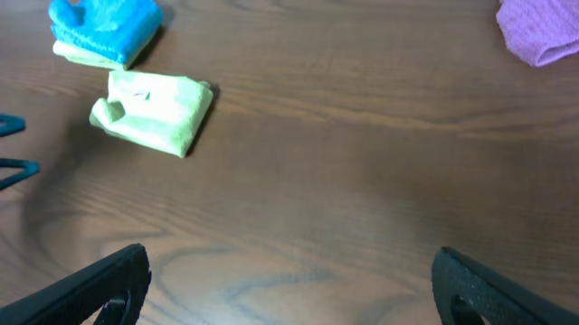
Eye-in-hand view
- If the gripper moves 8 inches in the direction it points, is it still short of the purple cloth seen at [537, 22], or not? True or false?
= true
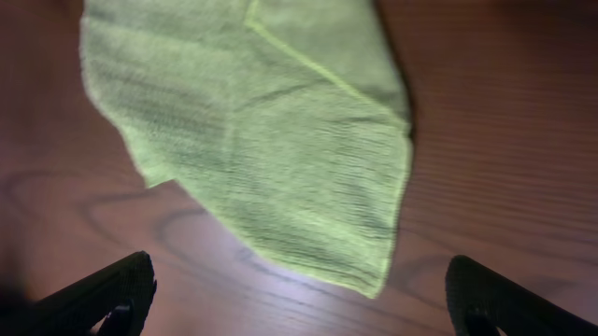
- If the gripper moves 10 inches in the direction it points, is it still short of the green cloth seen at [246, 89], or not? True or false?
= false
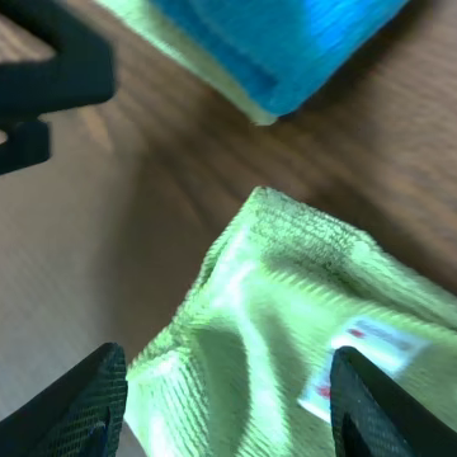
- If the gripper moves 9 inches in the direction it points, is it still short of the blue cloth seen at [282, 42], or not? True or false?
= false
